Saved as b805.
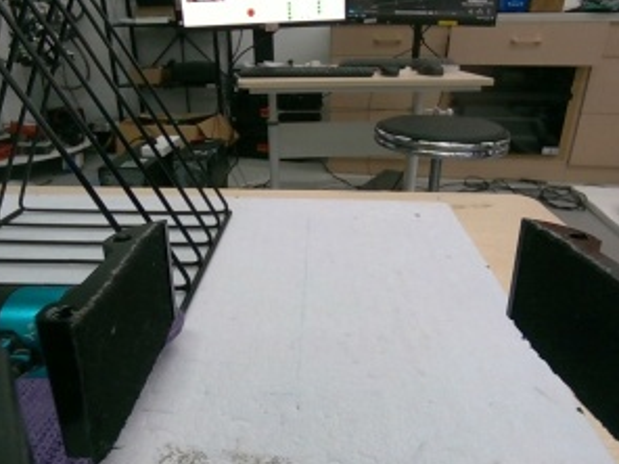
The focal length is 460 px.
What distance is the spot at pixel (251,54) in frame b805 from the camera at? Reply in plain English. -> Depth: 2.94 m.
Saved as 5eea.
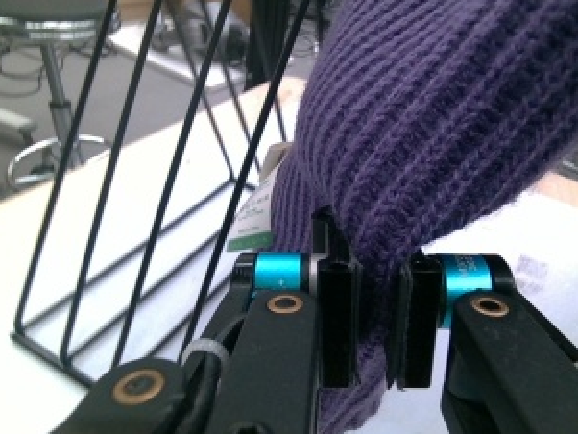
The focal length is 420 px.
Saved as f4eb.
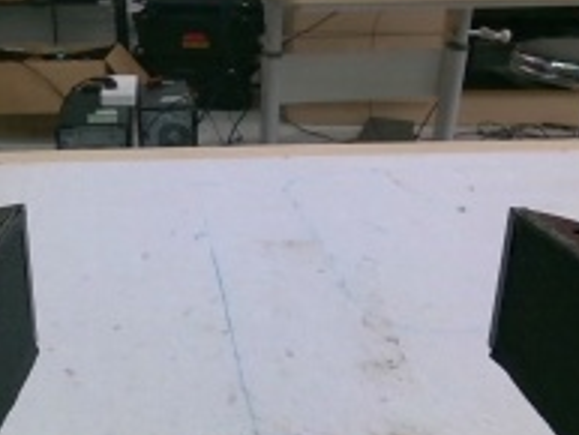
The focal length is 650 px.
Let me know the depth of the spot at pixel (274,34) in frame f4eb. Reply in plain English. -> Roughly 1.79 m.
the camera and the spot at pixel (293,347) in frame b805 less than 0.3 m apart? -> yes
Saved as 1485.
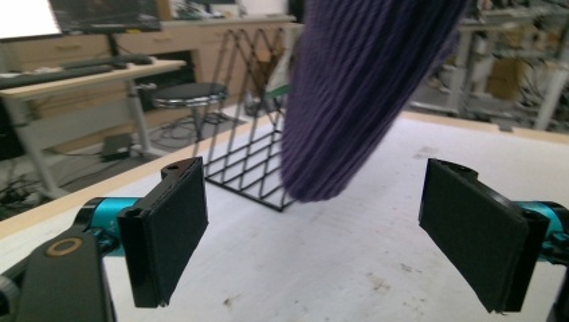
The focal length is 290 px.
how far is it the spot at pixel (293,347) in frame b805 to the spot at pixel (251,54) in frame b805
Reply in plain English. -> Best guess: 3.00 m.
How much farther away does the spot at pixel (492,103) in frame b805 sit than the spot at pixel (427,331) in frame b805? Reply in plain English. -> I'd say 2.13 m.
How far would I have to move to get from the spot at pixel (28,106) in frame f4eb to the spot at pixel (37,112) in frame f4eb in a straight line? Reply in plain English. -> Roughly 0.04 m.
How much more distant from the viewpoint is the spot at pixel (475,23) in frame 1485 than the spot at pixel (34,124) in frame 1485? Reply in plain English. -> It's 0.22 m farther away.
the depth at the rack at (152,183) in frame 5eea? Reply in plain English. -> Approximately 0.34 m.
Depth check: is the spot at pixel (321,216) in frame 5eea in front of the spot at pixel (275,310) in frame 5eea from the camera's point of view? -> no
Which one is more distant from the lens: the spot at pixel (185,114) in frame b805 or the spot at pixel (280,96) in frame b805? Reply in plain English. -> The spot at pixel (185,114) in frame b805, by depth.
